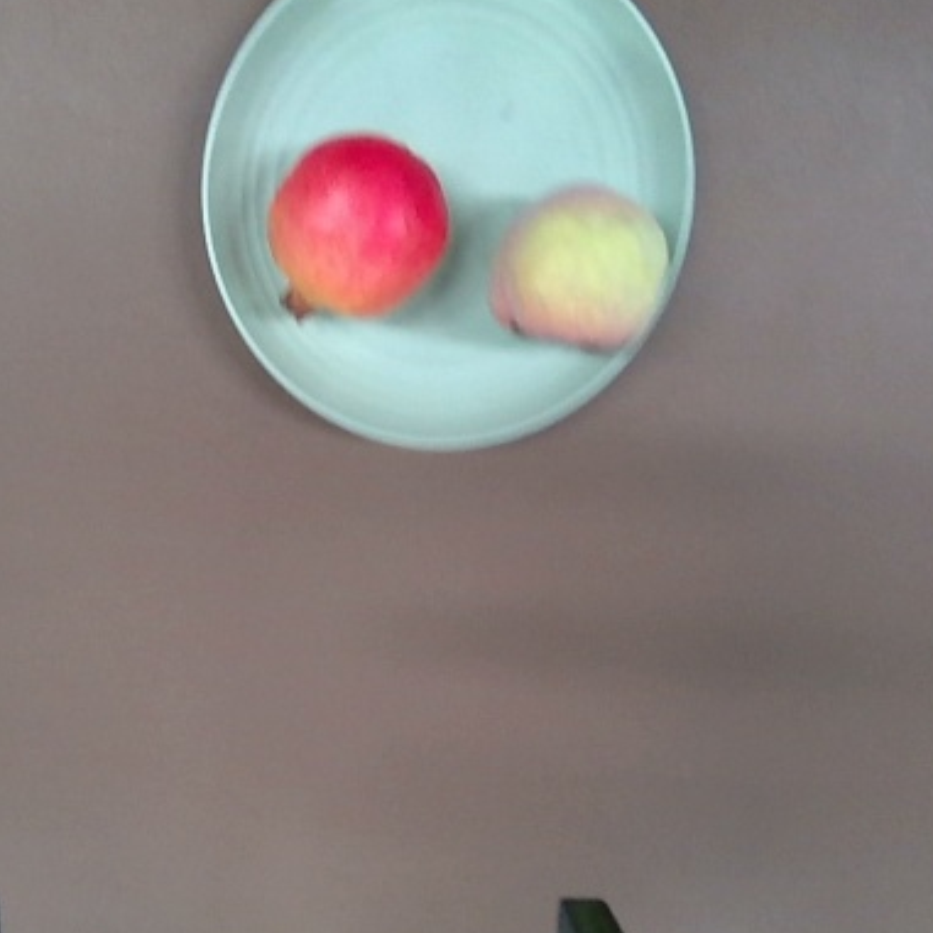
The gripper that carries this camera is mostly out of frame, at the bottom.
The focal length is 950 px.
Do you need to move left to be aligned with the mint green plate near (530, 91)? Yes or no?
No
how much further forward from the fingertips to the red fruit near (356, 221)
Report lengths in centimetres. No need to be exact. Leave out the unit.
25
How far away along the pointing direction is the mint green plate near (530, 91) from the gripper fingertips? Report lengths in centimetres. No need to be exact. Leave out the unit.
30
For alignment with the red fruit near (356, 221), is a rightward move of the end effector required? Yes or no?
Yes
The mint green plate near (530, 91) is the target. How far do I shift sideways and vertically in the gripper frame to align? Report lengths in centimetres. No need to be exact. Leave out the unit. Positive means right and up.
(10, 25)
